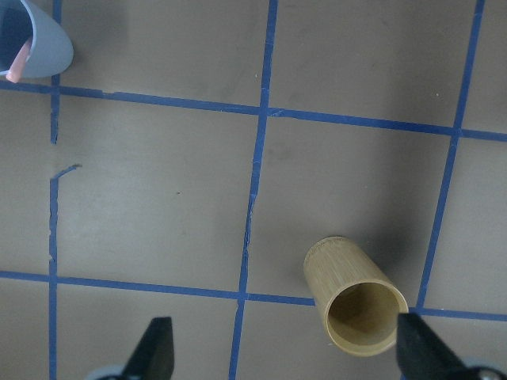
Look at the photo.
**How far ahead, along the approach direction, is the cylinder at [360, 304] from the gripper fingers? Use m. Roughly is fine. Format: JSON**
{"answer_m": 0.26}

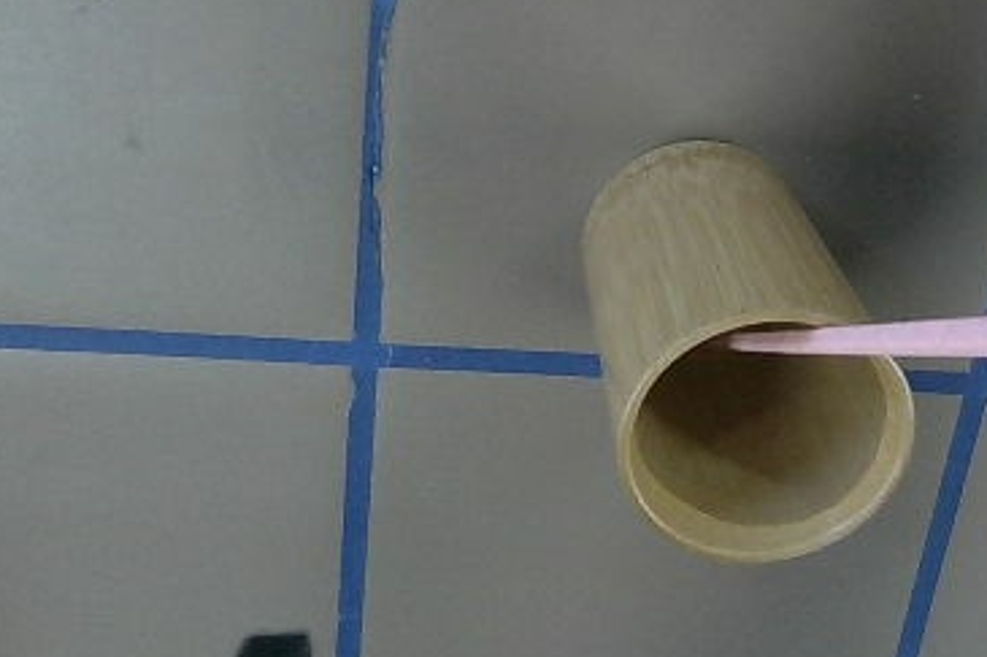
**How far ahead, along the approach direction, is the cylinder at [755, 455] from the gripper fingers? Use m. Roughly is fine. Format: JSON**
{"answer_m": 0.22}

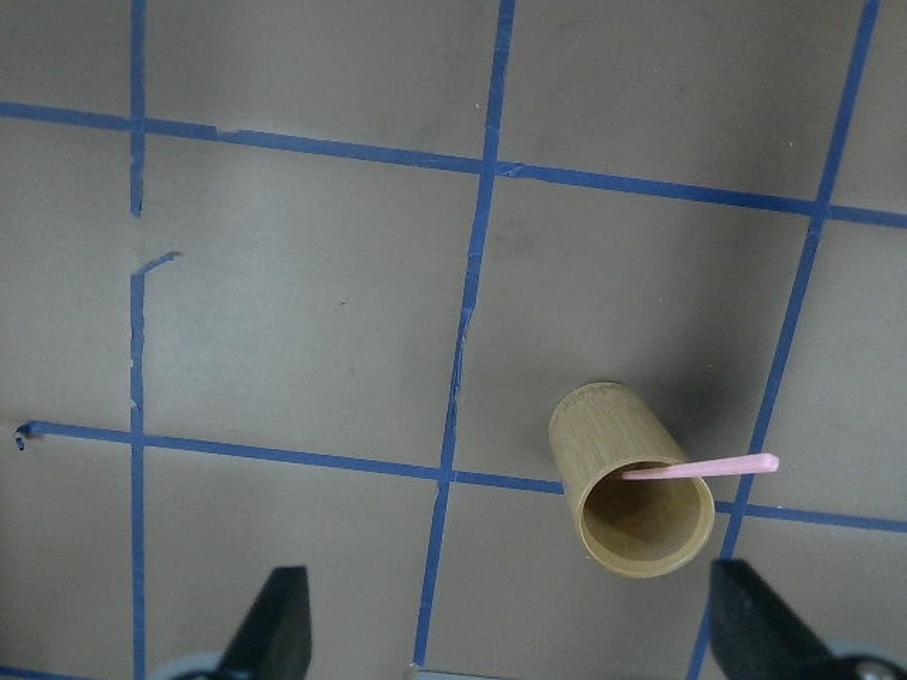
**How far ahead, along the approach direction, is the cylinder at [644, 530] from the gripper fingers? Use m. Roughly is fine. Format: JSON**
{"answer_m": 0.27}

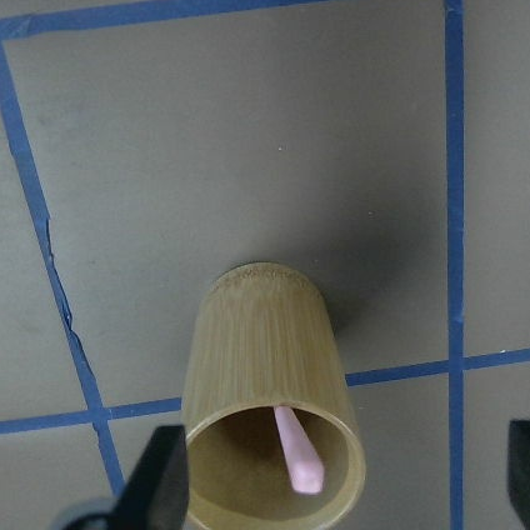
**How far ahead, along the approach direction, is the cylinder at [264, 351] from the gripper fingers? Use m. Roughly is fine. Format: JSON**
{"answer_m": 0.10}

